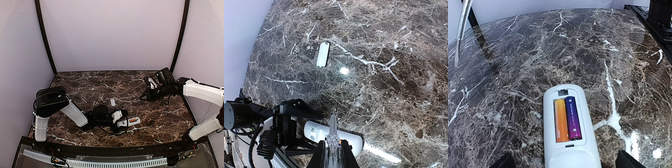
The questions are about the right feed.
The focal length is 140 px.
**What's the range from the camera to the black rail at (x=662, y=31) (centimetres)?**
23.8cm

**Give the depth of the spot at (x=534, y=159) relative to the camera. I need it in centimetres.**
11.2cm

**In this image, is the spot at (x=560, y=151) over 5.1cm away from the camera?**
yes

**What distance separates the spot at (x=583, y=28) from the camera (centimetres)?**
28.8cm

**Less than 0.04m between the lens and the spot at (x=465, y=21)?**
no

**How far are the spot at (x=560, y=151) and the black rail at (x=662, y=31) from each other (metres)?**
0.324m

